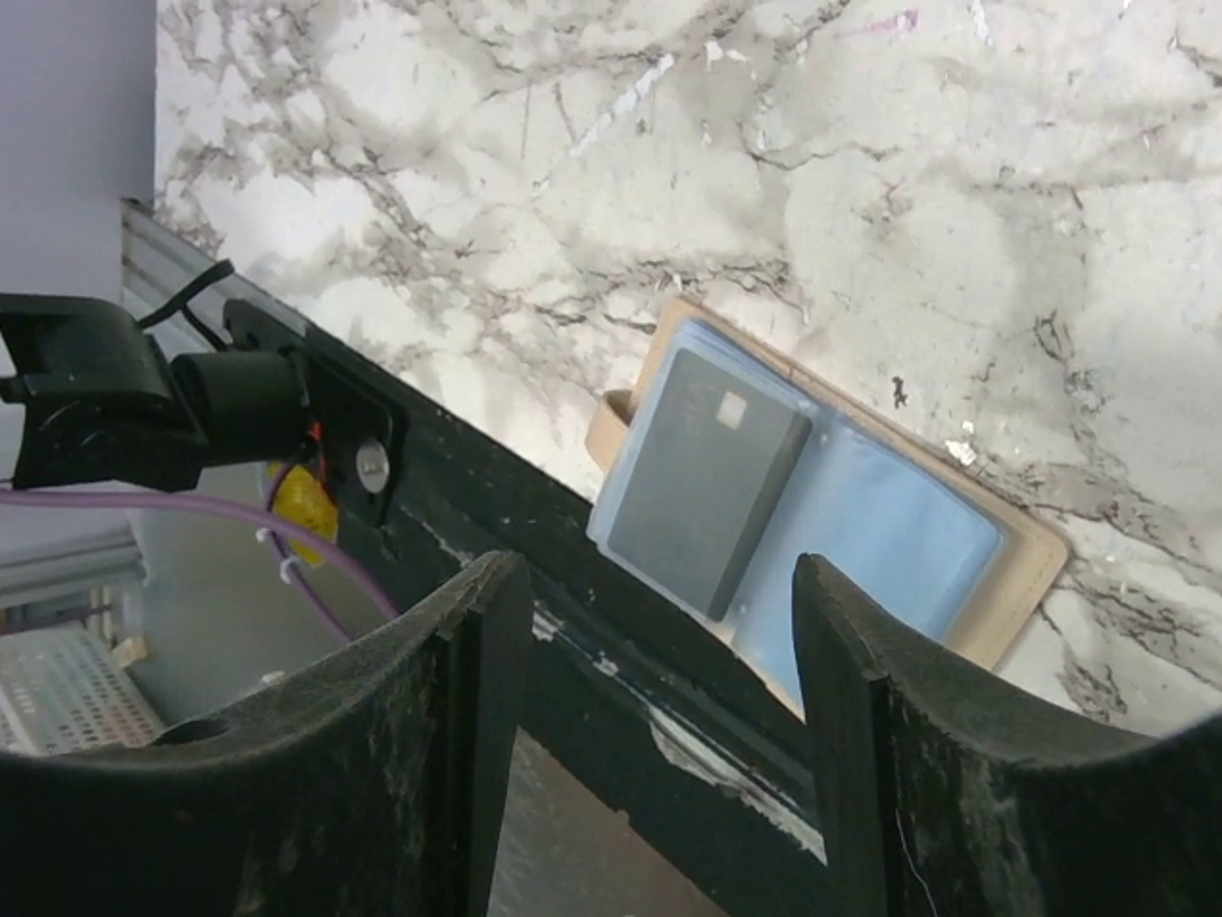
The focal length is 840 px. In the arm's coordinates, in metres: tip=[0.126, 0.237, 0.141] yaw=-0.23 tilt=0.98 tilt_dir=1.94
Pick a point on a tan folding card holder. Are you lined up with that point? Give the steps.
Tan folding card holder: pixel (1030, 562)
Going straight down, the gripper lands at: (931, 493)
Offset right in the image ≈ 0.025 m
Offset up in the image ≈ -0.019 m
Image right, in the arm's axes = (cos(yaw), sin(yaw)) = (cos(-0.23), sin(-0.23)) = (0.974, -0.228)
Image up, in the arm's axes = (-sin(yaw), cos(yaw)) = (0.228, 0.974)
Move = offset right × image right + offset up × image up = 0.025 × (0.974, -0.228) + (-0.019) × (0.228, 0.974) = (0.020, -0.024) m
Goal = tip + move = (0.126, 0.237) + (0.020, -0.024) = (0.146, 0.213) m
Distance to move = √(0.020² + (-0.024)²) = 0.031 m
Lined up (within 0.02 m)? 0.031 ≥ 0.02, so no
